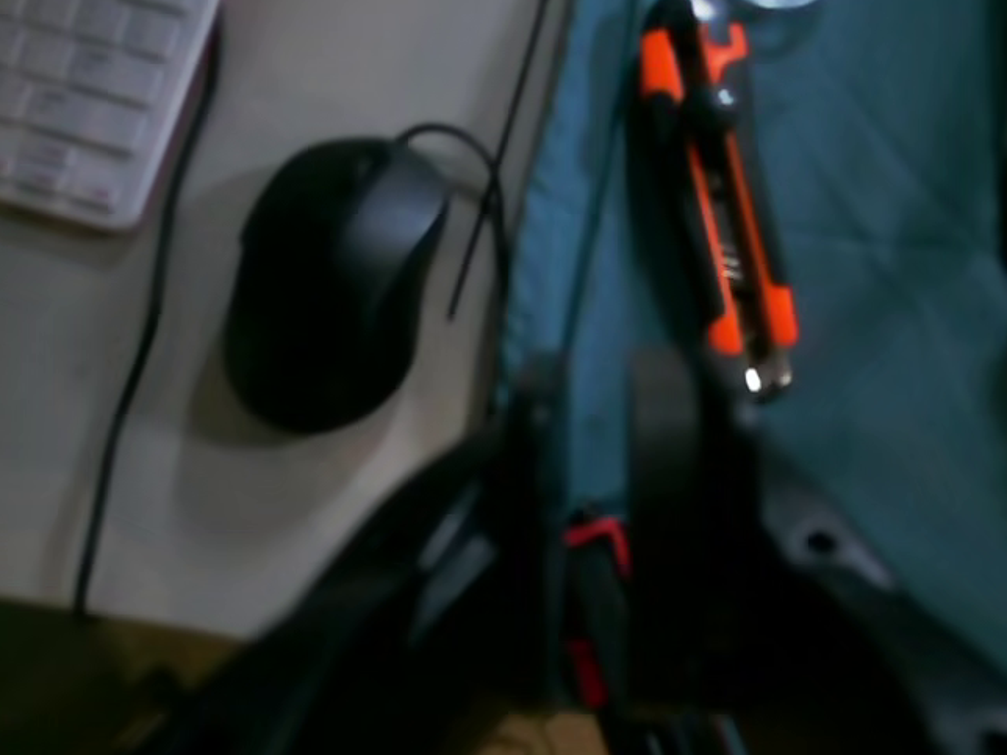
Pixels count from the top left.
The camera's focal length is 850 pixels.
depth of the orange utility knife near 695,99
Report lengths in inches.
around 11.8 inches
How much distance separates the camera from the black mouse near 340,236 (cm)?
around 27.3 centimeters
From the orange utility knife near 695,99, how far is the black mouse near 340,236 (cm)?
around 13.2 centimeters
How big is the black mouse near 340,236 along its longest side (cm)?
around 10.2 centimeters
